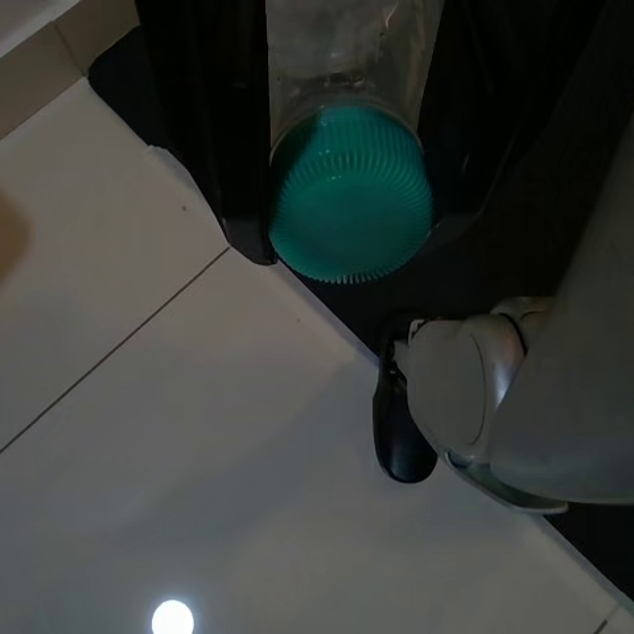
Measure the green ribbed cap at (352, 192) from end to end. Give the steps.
Actual span ≈ 2.8 cm
Opposite edges: (348, 283), (356, 106)
Span in pixels = √((356 − 348)² + (283 − 106)²) = 177 px
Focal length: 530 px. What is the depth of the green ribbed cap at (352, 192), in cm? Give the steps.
Depth = focal length × actual span ÷ span in pixels = 530 × 2.8 ÷ 177 = 8.4 cm
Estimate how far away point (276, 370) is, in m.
0.584
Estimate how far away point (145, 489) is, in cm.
54.0
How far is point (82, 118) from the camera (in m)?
0.675
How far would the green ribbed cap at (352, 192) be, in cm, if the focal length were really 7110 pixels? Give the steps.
Depth = focal length × actual span ÷ span in pixels = 7110 × 2.8 ÷ 177 = 112.5 cm
